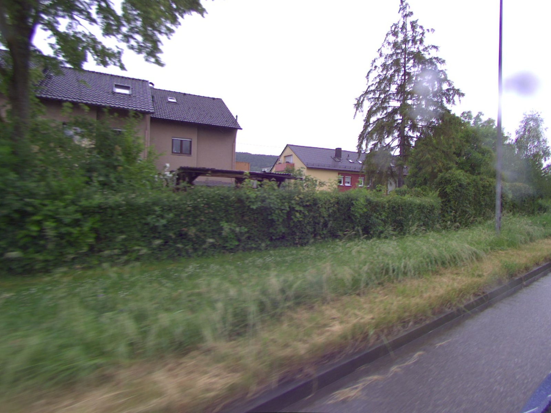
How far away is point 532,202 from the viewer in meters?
27.8

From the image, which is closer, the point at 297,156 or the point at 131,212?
the point at 131,212

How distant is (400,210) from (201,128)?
16.1 m

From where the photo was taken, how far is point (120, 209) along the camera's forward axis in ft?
21.7

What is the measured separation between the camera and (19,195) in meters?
5.49

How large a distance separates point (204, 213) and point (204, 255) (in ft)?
2.97

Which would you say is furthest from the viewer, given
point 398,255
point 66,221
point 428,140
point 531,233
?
point 428,140

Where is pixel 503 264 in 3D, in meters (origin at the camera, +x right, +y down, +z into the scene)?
(4.32, 1.06, 6.34)

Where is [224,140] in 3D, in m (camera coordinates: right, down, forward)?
(-3.64, -4.60, 24.68)

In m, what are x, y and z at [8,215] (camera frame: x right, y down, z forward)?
(-4.17, 0.14, 5.49)

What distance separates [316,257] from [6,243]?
6087 mm

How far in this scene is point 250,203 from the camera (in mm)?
8468

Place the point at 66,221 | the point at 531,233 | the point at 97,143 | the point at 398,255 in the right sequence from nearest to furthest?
the point at 66,221
the point at 398,255
the point at 97,143
the point at 531,233

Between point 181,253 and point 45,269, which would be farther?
point 181,253

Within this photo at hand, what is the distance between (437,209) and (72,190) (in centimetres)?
1346

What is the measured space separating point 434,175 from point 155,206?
1739 centimetres

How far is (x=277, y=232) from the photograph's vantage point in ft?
30.0

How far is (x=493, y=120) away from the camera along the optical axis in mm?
40800

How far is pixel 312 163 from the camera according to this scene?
136 ft

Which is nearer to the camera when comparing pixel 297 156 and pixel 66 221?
pixel 66 221

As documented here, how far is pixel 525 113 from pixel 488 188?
18621mm

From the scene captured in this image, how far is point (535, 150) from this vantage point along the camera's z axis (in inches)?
1201

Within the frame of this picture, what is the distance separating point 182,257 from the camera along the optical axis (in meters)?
7.48
